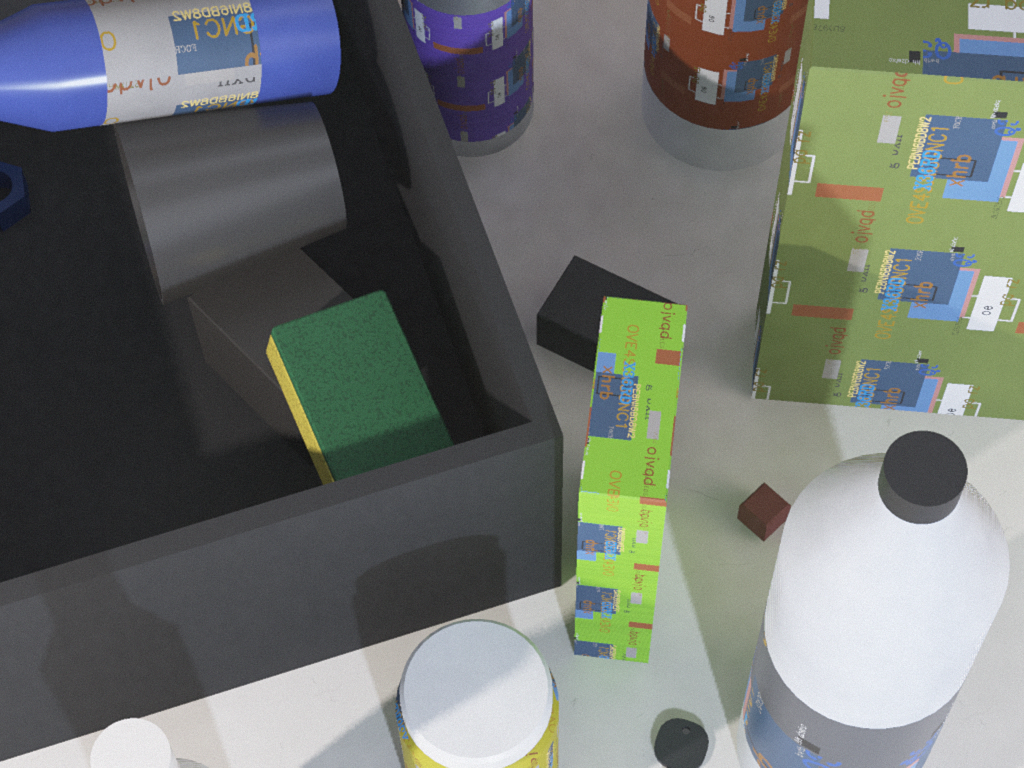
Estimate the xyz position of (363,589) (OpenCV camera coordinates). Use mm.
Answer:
(-69, 95, 1037)

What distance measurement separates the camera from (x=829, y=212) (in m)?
0.995

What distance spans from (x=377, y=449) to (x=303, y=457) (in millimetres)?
102

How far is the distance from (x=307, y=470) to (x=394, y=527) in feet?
0.534

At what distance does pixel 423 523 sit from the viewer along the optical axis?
0.995m

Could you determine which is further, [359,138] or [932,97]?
[359,138]

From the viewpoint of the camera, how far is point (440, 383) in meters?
1.164

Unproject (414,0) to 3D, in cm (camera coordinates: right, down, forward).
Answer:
(-4.9, -19.3, 112.6)

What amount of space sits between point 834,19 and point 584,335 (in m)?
0.277

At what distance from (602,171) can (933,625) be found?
45.3cm

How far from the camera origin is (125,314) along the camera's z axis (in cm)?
118.6

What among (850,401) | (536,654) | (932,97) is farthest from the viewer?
(850,401)

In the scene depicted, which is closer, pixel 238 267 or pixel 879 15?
pixel 879 15

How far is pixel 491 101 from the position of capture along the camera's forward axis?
3.899 feet

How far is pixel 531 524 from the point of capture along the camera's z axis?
1.035 metres

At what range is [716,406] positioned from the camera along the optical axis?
115.9 cm

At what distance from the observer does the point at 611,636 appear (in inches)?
42.06
